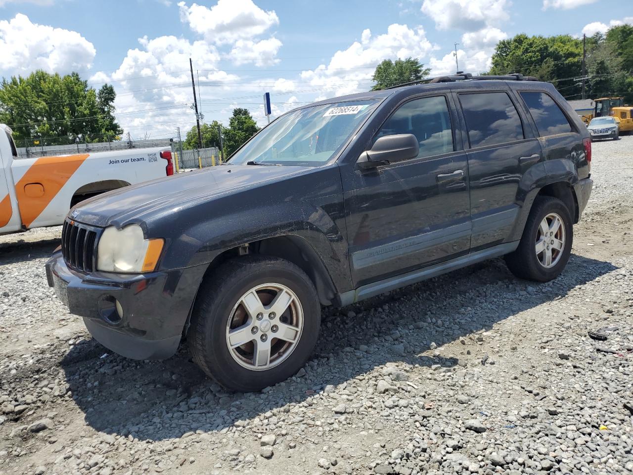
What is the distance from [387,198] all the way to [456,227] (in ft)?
2.63

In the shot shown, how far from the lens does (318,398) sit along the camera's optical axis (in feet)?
9.77

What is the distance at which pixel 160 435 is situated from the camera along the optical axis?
272 cm

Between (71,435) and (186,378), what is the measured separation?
77 centimetres

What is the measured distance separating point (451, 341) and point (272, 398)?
1.52 metres

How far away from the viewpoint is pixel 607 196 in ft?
31.4

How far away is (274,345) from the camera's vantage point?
125 inches

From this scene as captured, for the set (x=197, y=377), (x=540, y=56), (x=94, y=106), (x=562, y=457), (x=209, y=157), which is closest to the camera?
(x=562, y=457)

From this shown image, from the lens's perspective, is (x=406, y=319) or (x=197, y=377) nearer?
(x=197, y=377)

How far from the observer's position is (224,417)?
283 cm

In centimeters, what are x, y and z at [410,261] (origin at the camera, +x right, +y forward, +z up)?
(72, 375, -18)

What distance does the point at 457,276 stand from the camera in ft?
17.3

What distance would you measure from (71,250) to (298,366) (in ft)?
5.48

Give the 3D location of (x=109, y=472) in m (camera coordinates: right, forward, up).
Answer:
(-1.02, 2.43, -1.16)

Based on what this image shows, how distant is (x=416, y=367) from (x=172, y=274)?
5.66ft

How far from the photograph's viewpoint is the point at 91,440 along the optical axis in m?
2.72

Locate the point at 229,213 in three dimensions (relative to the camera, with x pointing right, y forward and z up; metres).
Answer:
(-0.52, 2.92, 0.15)

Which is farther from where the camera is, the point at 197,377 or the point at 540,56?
the point at 540,56

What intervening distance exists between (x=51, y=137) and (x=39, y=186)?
59481 mm

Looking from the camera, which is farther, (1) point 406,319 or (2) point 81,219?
(1) point 406,319

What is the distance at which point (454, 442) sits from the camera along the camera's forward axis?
2467 millimetres

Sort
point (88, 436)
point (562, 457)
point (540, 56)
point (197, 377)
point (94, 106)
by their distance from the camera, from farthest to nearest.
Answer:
1. point (540, 56)
2. point (94, 106)
3. point (197, 377)
4. point (88, 436)
5. point (562, 457)

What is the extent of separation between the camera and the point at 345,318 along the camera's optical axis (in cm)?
428
